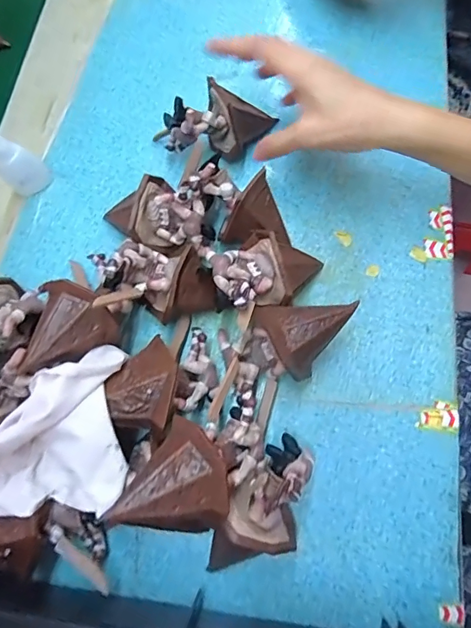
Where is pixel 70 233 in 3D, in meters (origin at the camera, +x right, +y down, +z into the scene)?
(-0.148, -0.074, 0.379)

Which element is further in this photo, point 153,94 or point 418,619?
point 153,94

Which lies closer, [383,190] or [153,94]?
[383,190]

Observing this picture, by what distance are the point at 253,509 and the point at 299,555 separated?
0.063 m

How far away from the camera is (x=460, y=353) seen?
0.465m

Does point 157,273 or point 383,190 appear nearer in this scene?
point 157,273

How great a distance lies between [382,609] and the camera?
29.6 cm

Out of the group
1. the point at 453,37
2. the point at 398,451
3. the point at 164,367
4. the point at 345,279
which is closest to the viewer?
the point at 164,367

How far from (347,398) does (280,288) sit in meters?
0.103

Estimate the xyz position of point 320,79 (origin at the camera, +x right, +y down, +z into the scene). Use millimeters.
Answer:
(61, -169, 285)

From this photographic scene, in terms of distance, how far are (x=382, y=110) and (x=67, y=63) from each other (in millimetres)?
336

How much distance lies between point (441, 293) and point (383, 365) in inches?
3.18

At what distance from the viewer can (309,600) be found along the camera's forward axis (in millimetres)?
304

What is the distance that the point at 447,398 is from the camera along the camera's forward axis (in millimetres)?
327

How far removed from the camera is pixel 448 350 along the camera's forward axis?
333 millimetres

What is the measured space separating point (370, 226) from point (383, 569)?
0.264 m

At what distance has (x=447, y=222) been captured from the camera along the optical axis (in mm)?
360

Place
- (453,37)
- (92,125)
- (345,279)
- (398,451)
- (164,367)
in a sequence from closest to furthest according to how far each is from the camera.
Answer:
(164,367) → (398,451) → (345,279) → (92,125) → (453,37)

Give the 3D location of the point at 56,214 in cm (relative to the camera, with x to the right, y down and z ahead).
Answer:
(-16.4, -9.3, 38.4)

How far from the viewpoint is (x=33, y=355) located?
11.49 inches

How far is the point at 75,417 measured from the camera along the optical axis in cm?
27.6

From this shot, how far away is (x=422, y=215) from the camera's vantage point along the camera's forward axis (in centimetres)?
36.4

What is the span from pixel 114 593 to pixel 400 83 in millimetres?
517
